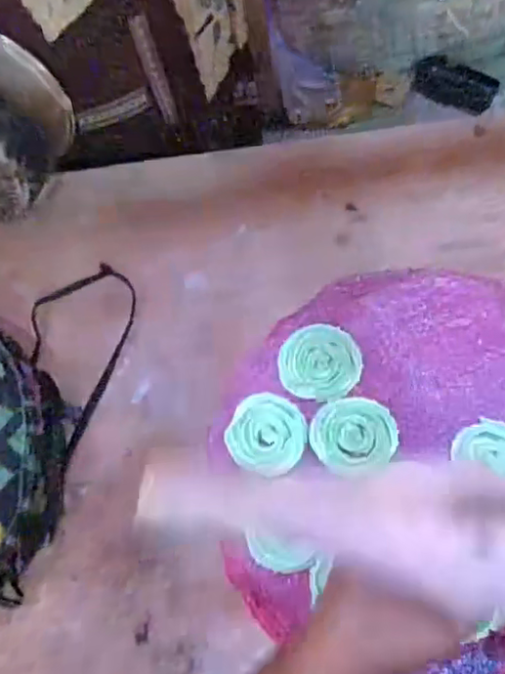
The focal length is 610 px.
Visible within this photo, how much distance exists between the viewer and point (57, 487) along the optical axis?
21.94 inches

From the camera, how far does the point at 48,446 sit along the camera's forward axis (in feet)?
1.879

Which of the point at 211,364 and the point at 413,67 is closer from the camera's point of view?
the point at 211,364

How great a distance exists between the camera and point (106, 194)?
0.691 meters

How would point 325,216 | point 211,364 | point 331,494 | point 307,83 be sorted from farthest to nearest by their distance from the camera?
point 307,83
point 325,216
point 211,364
point 331,494

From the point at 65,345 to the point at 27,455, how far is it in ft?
0.404

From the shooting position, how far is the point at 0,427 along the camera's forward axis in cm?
57.8

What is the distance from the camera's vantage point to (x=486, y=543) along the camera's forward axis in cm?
24.7

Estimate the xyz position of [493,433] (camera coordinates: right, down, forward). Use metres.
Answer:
(0.212, 0.085, 0.514)

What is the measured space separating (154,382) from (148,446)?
2.72 inches

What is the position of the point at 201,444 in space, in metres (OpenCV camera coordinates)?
(-0.045, 0.100, 0.564)

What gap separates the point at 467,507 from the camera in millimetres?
261

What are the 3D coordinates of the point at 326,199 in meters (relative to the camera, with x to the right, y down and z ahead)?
(0.084, -0.151, 0.677)

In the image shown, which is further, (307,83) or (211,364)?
(307,83)

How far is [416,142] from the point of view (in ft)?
2.279

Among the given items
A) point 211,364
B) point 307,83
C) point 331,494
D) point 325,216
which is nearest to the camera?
point 331,494

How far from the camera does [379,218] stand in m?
0.675

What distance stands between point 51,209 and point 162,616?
447 mm

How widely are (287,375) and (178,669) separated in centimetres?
26.2

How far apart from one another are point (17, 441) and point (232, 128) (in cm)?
43.9

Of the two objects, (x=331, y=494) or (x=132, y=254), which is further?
(x=132, y=254)

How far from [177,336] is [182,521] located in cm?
19.0

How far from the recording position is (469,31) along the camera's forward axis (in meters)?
0.818
